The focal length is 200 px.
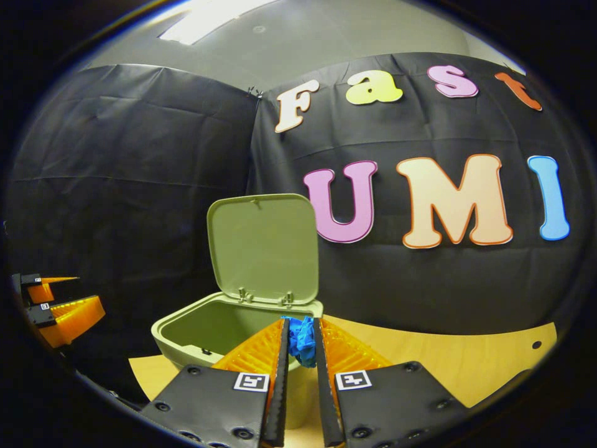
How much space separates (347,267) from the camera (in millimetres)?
684

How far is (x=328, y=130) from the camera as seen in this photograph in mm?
744

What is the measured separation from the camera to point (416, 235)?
533 mm

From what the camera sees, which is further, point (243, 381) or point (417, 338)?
point (417, 338)

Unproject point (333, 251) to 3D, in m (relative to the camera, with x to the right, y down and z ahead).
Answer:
(0.124, 0.107, 0.719)

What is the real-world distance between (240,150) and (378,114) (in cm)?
70.3

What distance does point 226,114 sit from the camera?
90.7 centimetres

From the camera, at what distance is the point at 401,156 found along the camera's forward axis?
0.57 m

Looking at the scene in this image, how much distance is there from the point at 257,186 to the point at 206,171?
0.27m

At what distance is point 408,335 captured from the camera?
48.5 centimetres

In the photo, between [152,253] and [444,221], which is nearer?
[444,221]

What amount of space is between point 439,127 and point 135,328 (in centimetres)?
143.6

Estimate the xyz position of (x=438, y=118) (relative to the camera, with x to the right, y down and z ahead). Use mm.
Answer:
(464, -419, 479)

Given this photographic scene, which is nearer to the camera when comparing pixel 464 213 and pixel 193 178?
pixel 464 213

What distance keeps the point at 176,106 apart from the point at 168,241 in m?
0.72

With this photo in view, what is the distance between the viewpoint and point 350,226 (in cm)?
67.7

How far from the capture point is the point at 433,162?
0.50m

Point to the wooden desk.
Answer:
(450, 361)

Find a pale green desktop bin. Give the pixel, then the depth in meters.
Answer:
(196, 339), 0.253 meters

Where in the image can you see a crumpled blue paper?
[301,339]
